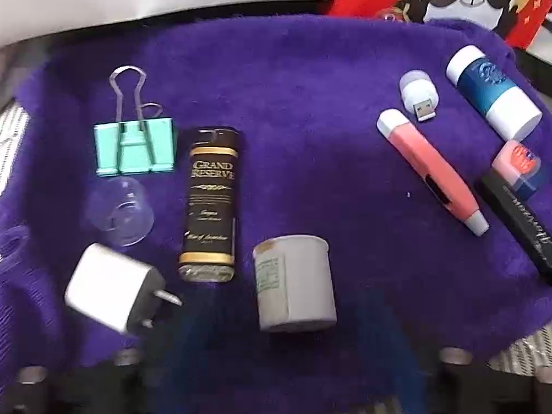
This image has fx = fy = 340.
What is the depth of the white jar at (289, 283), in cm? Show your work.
True span ≈ 2.7 cm
Opposite edges: (256, 287), (331, 280)
Span in pixels = √((331 − 256)² + (287 − 280)²) = 75 px
Distance from the camera = focal length × true span ÷ span in pixels = 340 × 2.7 ÷ 75 = 12.2 cm
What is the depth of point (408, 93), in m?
0.196
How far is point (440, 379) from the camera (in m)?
0.068
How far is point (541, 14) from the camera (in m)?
0.225
